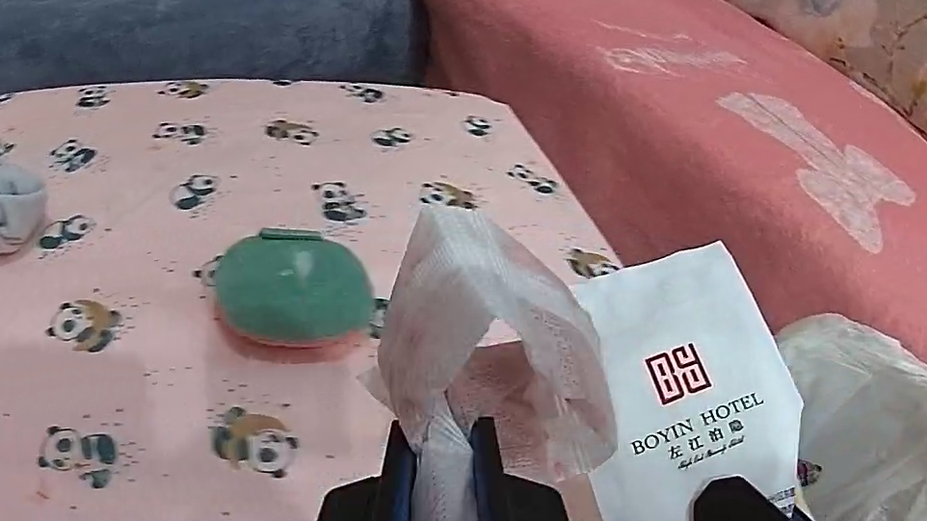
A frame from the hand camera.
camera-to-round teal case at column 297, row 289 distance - 24.5 cm
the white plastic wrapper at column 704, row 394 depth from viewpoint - 14.8 cm
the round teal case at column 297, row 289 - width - 7.1 cm
